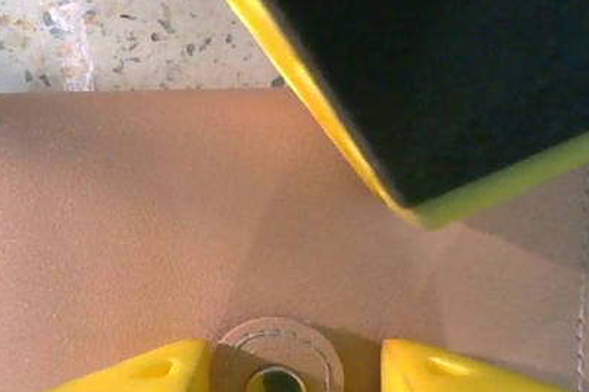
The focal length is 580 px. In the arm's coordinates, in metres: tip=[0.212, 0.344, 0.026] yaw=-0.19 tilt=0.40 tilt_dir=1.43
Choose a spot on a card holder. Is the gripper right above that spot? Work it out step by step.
Card holder: pixel (140, 225)
Going straight down, the gripper lands at: (297, 369)
Error right in the picture ≈ -0.024 m
Error up in the picture ≈ 0.024 m
Picture right, in the arm's axes = (cos(yaw), sin(yaw)) = (cos(-0.19), sin(-0.19)) = (0.982, -0.189)
Picture up, in the arm's axes = (-sin(yaw), cos(yaw)) = (0.189, 0.982)
Move = error right · picture right + error up · picture up = -0.024 · (0.982, -0.189) + 0.024 · (0.189, 0.982) = (-0.019, 0.028) m
New position = tip + move = (0.212, 0.344) + (-0.019, 0.028) = (0.193, 0.372) m
Distance to move = √((-0.019)² + 0.028²) = 0.034 m
Lined up (within 0.02 m)? 0.034 ≥ 0.02, so no
